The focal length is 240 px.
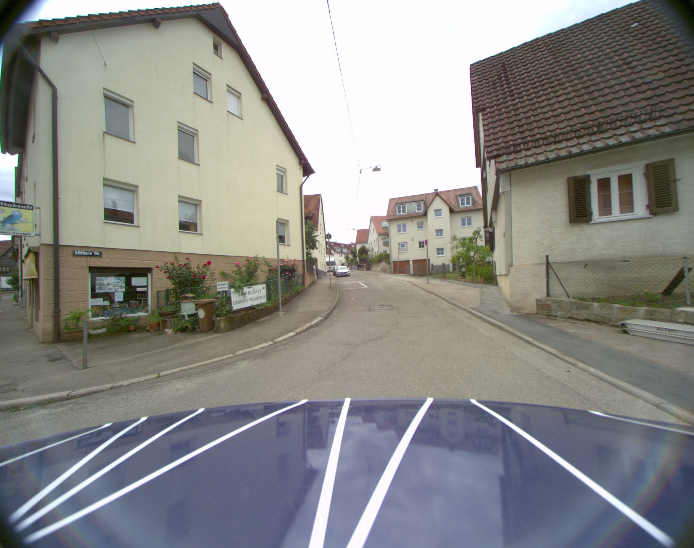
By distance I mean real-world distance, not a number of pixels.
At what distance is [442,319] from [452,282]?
995cm

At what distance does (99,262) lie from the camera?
25.7ft

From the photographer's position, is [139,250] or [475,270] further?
[475,270]

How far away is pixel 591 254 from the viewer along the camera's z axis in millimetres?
5698

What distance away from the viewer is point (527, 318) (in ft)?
20.4

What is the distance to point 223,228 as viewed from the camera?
11.1 metres

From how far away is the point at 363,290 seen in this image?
15258 mm

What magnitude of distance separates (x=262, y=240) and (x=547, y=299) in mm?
11774

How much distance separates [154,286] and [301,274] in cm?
651

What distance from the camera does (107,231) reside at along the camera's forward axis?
7994mm

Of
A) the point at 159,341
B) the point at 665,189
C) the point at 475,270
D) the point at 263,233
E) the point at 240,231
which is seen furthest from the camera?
the point at 475,270

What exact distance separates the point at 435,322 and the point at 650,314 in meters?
3.94

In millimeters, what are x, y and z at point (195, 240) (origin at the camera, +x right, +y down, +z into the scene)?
(-6362, -1511, 10150)

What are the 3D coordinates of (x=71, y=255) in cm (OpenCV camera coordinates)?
(-832, -63, 733)

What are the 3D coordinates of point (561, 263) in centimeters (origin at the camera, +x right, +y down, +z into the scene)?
(521, -33, 596)

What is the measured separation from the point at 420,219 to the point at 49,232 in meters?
34.3

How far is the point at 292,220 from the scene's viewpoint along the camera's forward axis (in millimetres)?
14437

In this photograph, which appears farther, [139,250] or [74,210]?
[139,250]

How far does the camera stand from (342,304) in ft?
36.5

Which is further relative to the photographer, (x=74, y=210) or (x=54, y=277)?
(x=74, y=210)

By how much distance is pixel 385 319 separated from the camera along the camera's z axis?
24.8 feet

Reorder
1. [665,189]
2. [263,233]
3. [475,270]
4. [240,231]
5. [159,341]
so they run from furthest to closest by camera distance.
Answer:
[475,270] → [263,233] → [240,231] → [159,341] → [665,189]

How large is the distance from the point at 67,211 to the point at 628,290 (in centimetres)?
1479
